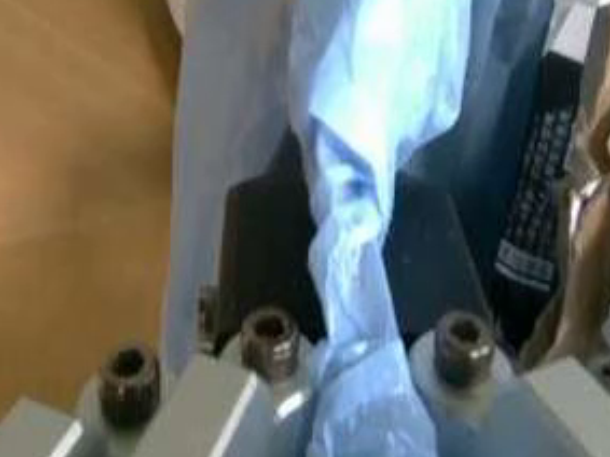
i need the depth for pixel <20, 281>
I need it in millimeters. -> The range from the camera to pixel <20, 281> is 444 millimeters.
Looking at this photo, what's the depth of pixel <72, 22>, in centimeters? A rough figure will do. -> From where the picture was taken, pixel <72, 22> is about 53 centimeters away.
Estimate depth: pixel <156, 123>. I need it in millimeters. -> The range from the camera to pixel <156, 123> is 511 millimeters.
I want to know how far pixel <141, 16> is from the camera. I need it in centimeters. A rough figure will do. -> The depth of pixel <141, 16> is 54 centimeters.
